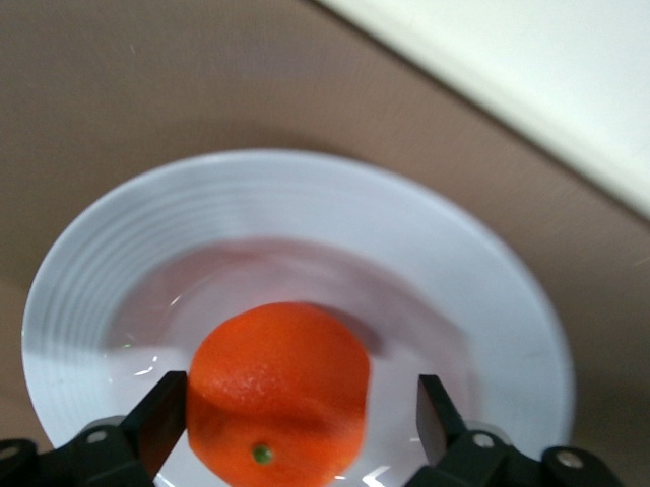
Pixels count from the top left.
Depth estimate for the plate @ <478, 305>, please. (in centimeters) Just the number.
14.0
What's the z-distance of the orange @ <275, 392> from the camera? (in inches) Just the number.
5.1
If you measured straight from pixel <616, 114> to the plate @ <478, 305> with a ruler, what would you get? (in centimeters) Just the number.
7.9
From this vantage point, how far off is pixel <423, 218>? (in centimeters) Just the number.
12.8
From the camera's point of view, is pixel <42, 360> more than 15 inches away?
no
